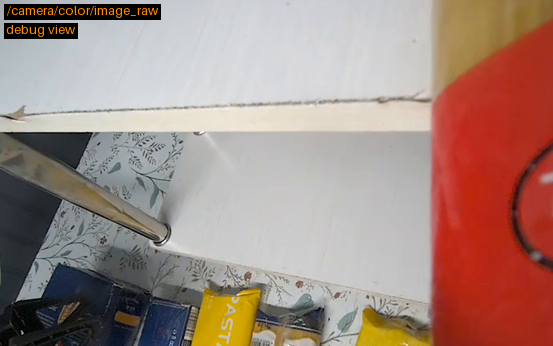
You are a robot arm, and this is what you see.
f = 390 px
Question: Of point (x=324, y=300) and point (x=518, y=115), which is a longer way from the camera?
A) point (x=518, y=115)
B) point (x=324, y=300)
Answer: B

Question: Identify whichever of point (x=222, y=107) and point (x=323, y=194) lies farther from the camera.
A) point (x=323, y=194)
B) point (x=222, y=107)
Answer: A

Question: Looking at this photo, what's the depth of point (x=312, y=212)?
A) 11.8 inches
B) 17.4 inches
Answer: B

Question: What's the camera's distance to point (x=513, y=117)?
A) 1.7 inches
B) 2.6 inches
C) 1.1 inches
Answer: B

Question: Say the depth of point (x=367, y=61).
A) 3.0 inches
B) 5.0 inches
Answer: B

